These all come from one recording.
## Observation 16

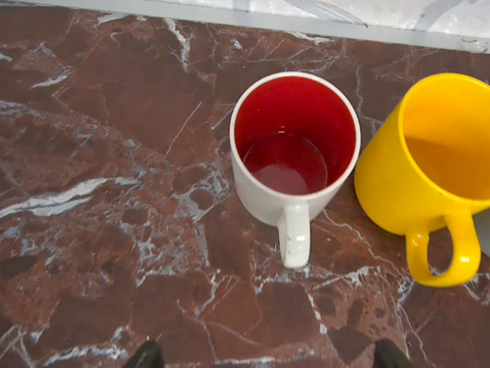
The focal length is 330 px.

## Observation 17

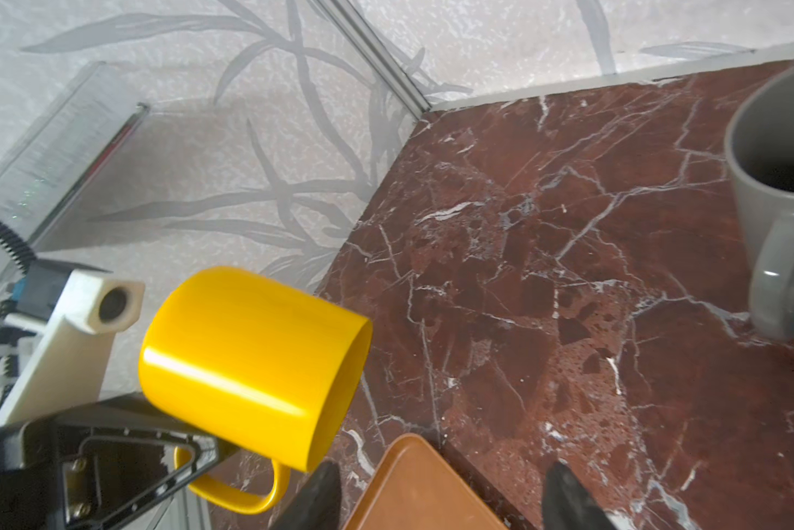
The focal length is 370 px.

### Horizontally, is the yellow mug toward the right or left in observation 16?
Right

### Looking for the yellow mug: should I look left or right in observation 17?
Left

